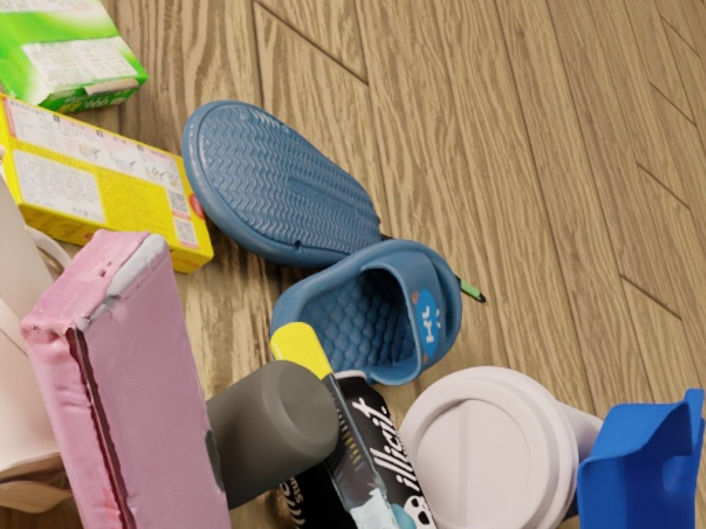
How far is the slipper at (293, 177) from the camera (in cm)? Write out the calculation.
Opposite edges: (197, 108), (369, 246)
Actual size parallel to the image plane ≈ 15.4 cm
Apparent size = √((369 − 197)² + (246 − 108)²) = 221 px
Focal length ≈ 1260 px
Distance from the camera = focal length × actual size / apparent size = 1260 × 15.4 / 221 = 87.8 cm
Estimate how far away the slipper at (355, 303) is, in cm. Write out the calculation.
Opposite edges: (272, 311), (461, 311)
Actual size parallel to the image plane ≈ 13.3 cm
Apparent size = 461 − 272 = 189 px
Distance from the camera = focal length × actual size / apparent size = 1260 × 13.3 / 189 = 88.7 cm
